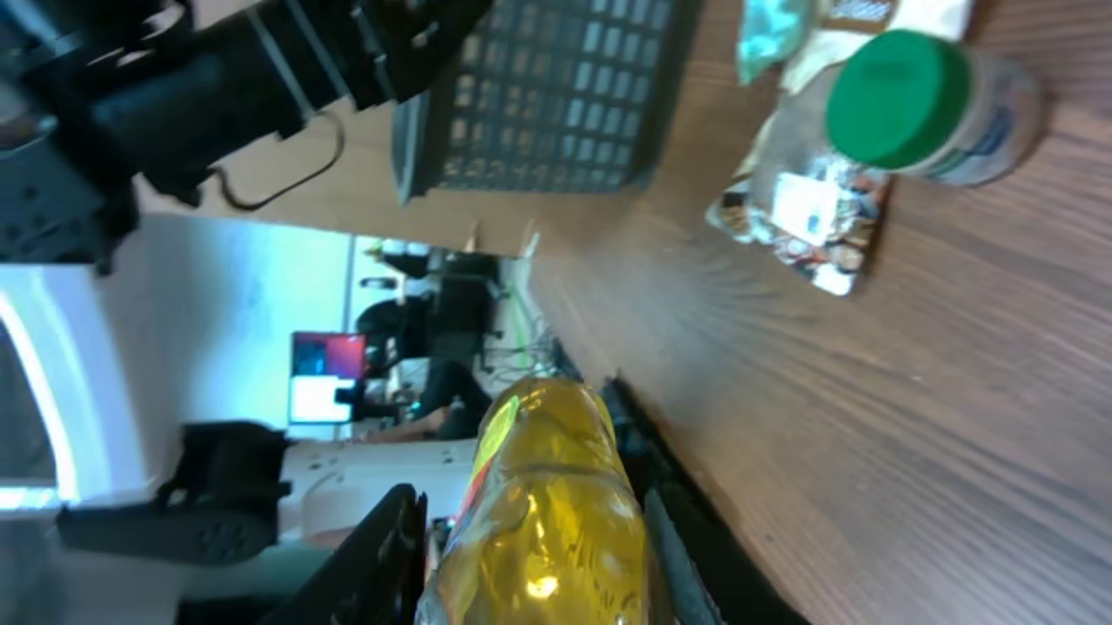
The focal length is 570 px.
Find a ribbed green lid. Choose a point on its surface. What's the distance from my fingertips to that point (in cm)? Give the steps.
Where the fingertips would meet: at (549, 516), depth: about 9.5 cm
Ribbed green lid: at (897, 105), depth: about 27.5 cm
Ahead = object depth - fingertip depth = 27.5 - 9.5 = 18.0 cm
Right of the fingertips: about 17.1 cm
Down from the fingertips: about -13.6 cm
Straight-line distance = sqrt(ahead^2 + right^2 + down^2) = sqrt(18.0^2 + 17.1^2 + (-13.6)^2) = 28.3 cm
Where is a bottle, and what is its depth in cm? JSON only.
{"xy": [935, 103], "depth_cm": 25.7}
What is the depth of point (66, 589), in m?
3.674
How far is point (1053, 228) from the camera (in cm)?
28.0
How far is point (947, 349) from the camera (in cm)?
32.4
